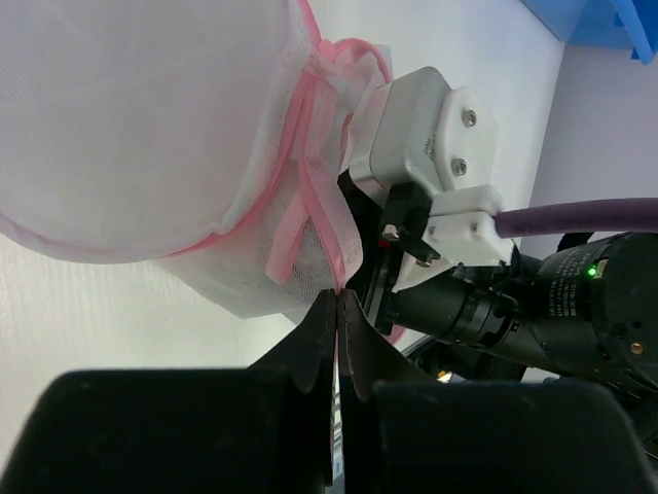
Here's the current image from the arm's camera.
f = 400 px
Is the spot at pixel x=590, y=154 farther from the camera than the laundry bag located at x=144, y=124, or is it the other way around? Use a full sentence.
In terms of distance to the camera, between the spot at pixel x=590, y=154 and the laundry bag located at x=144, y=124 the larger belongs to the spot at pixel x=590, y=154.
How far is the spot at pixel x=541, y=195 from where the picture was taken? Use a full sentence.
Relative to the camera, the spot at pixel x=541, y=195 sits at a depth of 77.1 cm.
Please tell me the depth of the spot at pixel x=112, y=249 as seen from the camera. Use a full sentence.
The camera is separated from the spot at pixel x=112, y=249 by 23.2 cm.
For this image, determine the depth of the spot at pixel x=417, y=313. Use a full sentence.
The range from the camera to the spot at pixel x=417, y=313 is 20.0 cm.
How far into the scene is the spot at pixel x=184, y=38, counting from the camera? Use a full sentence.
Judging by eye, the spot at pixel x=184, y=38 is 22.2 cm from the camera.
Camera distance of the spot at pixel x=178, y=71? Use a full sentence.
The spot at pixel x=178, y=71 is at a depth of 22.5 cm.
i need the depth for the spot at pixel x=468, y=308
Use a full sentence.
The camera is separated from the spot at pixel x=468, y=308 by 19.7 cm.
